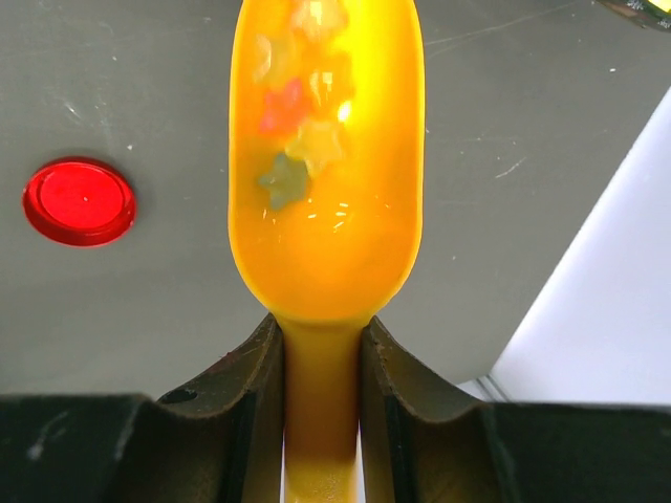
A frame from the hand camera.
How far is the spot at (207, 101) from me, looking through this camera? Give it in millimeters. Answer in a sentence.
The depth of the spot at (207, 101) is 273 mm.
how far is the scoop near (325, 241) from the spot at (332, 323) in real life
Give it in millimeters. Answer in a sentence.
The segment joining the spot at (332, 323) and the scoop near (325, 241) has a length of 22 mm.
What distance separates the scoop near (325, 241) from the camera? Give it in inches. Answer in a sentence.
Seen from the camera, the scoop near (325, 241) lies at a depth of 4.4 in.
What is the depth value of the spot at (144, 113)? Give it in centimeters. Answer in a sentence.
The spot at (144, 113) lies at roughly 26.2 cm from the camera.
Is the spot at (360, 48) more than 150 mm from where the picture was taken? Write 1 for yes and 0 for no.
0
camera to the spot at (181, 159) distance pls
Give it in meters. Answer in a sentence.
The range from the camera to the spot at (181, 159) is 0.290 m.
